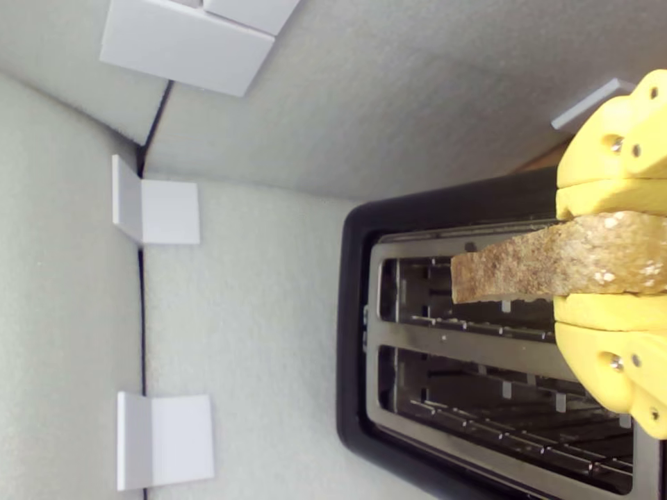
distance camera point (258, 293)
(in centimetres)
54.8cm
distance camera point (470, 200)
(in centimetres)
39.0cm
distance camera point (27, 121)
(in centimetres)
38.1cm
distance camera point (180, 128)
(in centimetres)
48.8cm
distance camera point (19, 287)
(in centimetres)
32.8cm
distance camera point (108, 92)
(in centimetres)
42.8cm
